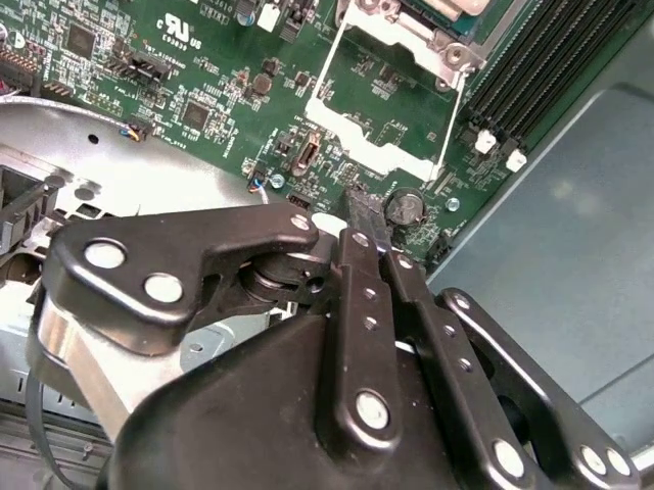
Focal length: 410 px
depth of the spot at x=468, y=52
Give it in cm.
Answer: About 18.1 cm
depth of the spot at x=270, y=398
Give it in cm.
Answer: About 6.4 cm
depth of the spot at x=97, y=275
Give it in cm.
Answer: About 6.5 cm
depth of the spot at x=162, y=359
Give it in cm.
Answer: About 7.0 cm
